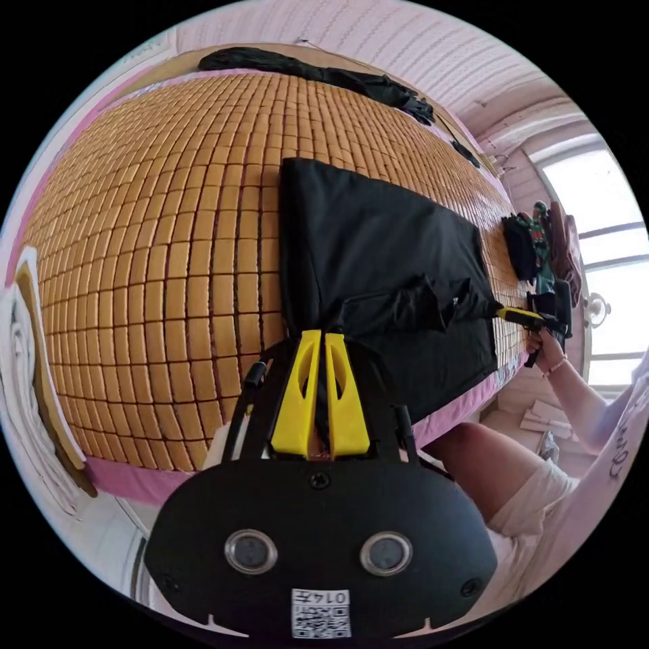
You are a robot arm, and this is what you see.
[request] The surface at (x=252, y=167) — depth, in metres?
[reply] 0.21
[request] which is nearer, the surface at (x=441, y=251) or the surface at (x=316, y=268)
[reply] surface at (x=316, y=268)
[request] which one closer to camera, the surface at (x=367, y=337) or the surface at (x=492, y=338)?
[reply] surface at (x=367, y=337)
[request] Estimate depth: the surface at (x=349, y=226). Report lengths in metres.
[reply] 0.26
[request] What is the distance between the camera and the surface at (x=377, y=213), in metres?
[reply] 0.28
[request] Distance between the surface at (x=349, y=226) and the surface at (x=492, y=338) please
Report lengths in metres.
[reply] 0.50
